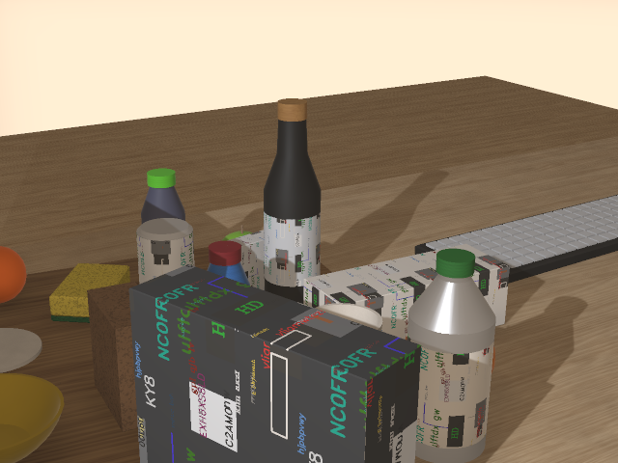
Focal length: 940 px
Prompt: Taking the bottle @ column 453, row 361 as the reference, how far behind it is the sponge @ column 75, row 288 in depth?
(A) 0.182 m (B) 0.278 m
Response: (B)

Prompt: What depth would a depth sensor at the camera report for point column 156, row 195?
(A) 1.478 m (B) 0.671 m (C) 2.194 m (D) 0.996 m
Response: (D)

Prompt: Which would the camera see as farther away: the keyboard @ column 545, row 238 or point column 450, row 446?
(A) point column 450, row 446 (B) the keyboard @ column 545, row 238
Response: (B)

